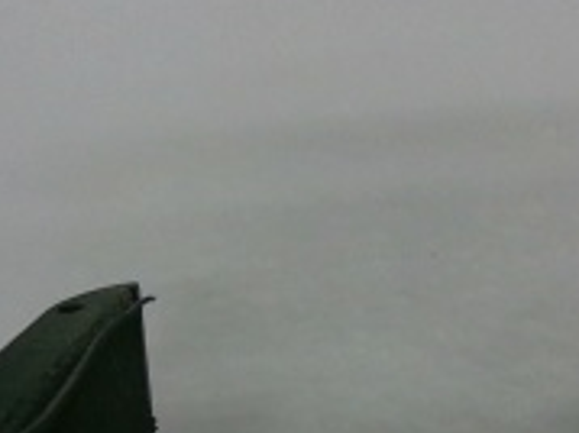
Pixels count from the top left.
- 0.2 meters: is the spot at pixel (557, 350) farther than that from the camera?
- nope
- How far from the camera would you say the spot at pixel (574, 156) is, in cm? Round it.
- ~13 centimeters
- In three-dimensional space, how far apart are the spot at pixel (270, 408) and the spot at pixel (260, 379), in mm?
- ~5 millimeters
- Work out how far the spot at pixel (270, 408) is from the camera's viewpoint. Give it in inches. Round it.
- ~4 inches
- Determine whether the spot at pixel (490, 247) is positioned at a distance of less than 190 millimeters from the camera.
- yep
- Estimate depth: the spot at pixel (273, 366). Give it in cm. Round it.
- ~12 centimeters
